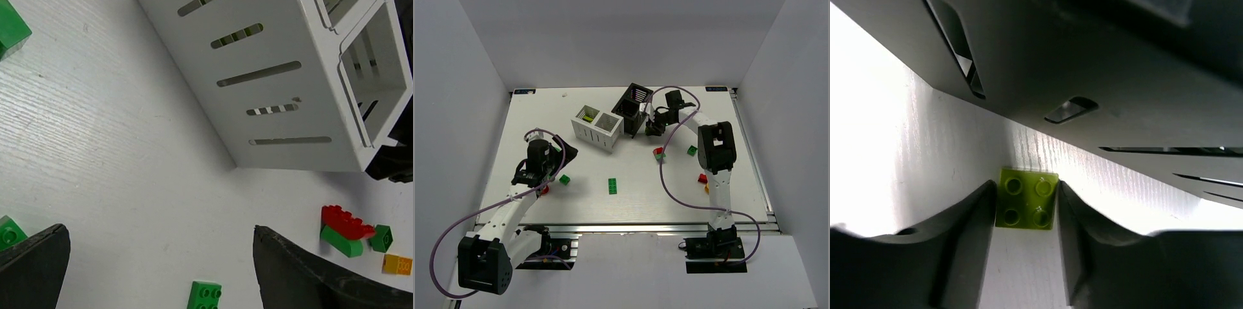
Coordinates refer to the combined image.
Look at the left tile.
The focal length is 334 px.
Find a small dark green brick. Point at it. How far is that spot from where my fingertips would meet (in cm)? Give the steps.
Where the fingertips would meet: pixel (159, 232), depth ≈ 14.9 cm
Small dark green brick: pixel (382, 237), depth ≈ 52.1 cm
Forward = object depth - fingertip depth = 52.1 - 14.9 = 37.2 cm
Right of the fingertips ≈ 33.8 cm
Down from the fingertips ≈ 5.0 cm
Distance = sqrt(forward^2 + right^2 + down^2) = sqrt(37.2^2 + 33.8^2 + 5.0^2) = 50.5 cm
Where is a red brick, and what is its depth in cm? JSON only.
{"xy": [346, 219], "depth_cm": 43.0}
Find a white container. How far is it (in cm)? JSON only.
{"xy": [288, 82], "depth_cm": 22.9}
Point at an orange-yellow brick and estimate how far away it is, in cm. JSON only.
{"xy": [397, 263], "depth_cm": 58.0}
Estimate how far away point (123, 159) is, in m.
0.272
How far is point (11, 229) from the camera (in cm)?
20.8
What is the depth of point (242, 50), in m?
0.235
